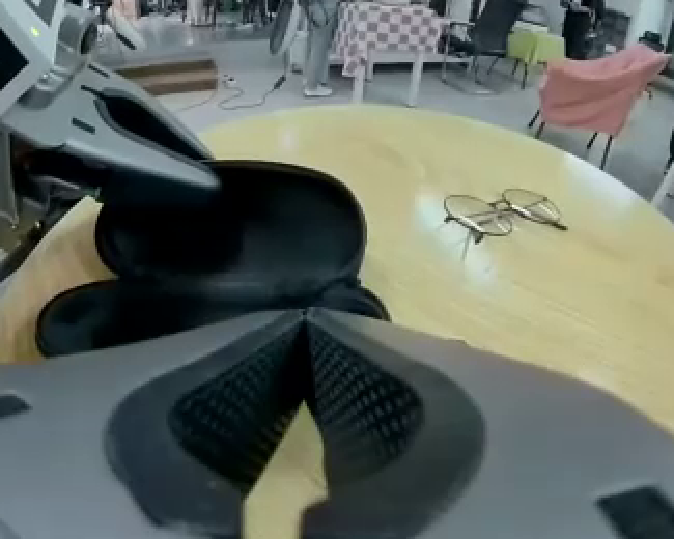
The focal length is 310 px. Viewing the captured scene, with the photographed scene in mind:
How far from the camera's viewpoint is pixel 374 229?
24.0cm

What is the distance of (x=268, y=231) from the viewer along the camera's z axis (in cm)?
16.2

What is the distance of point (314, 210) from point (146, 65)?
310.8cm

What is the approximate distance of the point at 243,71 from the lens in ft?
8.375

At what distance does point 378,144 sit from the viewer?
0.324 m

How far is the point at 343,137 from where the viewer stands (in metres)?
0.328

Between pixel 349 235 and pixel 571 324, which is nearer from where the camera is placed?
pixel 349 235

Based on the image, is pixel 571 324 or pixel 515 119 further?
pixel 515 119

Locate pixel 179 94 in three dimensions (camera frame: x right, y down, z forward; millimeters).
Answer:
(-1358, -1412, 2128)

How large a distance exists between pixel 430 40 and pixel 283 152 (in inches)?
86.92

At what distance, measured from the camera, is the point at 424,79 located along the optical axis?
2.748m

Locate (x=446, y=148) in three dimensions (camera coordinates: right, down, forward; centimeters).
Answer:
(13.0, -13.2, 32.9)

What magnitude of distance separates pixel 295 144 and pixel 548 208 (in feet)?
0.876

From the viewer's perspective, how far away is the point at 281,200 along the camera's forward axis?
0.158m

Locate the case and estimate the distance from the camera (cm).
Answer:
(245, 224), 16.1 cm

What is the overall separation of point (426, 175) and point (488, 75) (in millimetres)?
3953

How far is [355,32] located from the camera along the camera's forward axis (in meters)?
1.569

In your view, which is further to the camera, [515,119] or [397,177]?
[515,119]
